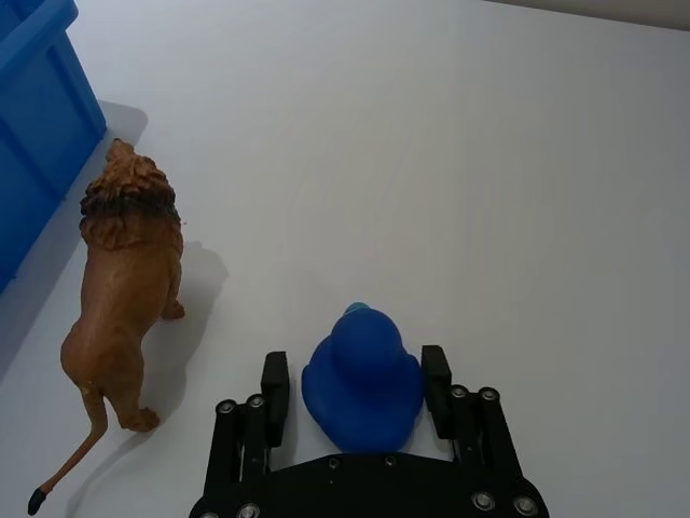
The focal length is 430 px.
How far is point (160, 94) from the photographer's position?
27.0cm

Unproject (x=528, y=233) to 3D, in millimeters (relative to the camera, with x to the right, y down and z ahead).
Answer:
(100, -14, 228)

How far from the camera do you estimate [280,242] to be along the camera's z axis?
215 mm

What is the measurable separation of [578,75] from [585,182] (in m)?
0.113

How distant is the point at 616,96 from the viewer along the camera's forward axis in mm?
301

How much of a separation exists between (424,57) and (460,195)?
0.134 m

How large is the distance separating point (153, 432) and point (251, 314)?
0.198ft

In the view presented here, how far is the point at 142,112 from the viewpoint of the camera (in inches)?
10.25

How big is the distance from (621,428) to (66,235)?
0.874 ft

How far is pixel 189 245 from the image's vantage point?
0.211 metres

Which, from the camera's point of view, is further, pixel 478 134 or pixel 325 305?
pixel 478 134

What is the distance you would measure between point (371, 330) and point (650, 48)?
1.187 ft

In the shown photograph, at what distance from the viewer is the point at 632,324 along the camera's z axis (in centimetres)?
20.2

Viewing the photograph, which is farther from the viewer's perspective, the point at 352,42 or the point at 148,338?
the point at 352,42

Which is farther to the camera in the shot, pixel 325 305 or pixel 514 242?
pixel 514 242

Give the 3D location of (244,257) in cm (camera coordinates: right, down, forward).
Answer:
(-4.9, -0.1, 20.9)

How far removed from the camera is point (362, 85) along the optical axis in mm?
289

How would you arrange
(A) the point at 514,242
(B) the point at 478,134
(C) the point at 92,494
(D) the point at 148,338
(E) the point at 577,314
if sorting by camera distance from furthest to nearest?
(B) the point at 478,134 > (A) the point at 514,242 > (E) the point at 577,314 > (D) the point at 148,338 > (C) the point at 92,494

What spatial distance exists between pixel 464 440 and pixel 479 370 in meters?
0.053

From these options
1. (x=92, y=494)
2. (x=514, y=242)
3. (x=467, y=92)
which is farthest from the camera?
(x=467, y=92)

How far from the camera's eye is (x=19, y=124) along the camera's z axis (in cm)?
18.1

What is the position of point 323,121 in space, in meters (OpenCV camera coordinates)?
(-0.012, -0.087, 0.267)

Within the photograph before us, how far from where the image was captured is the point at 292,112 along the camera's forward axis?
0.269m
